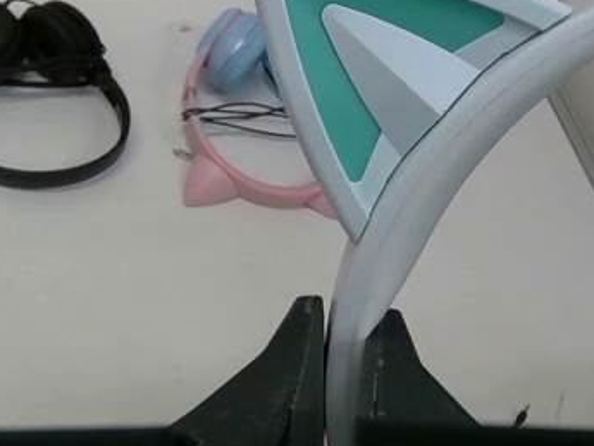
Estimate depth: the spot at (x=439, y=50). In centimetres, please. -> About 10.9 cm.
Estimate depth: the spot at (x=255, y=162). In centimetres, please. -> About 68.1 cm.
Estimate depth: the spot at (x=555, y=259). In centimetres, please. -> About 78.1 cm.
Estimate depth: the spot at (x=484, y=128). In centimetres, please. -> About 11.0 cm.
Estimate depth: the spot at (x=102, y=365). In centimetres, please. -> About 52.7 cm.
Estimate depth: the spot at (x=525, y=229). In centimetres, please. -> About 78.7 cm.
